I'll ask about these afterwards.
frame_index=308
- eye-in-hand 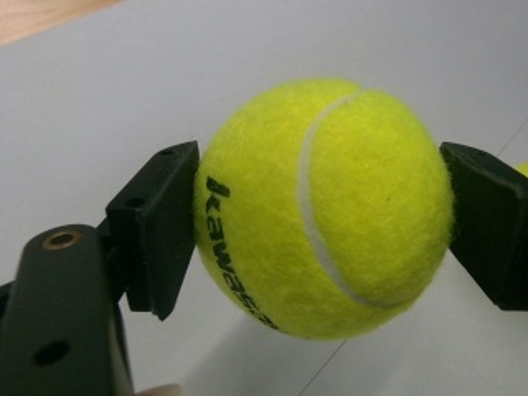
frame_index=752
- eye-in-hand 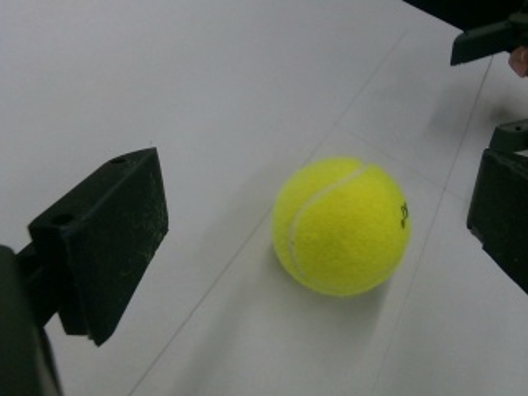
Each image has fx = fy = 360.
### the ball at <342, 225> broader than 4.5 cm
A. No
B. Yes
B. Yes

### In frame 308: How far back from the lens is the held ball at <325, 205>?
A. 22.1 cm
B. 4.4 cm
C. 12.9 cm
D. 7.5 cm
D. 7.5 cm

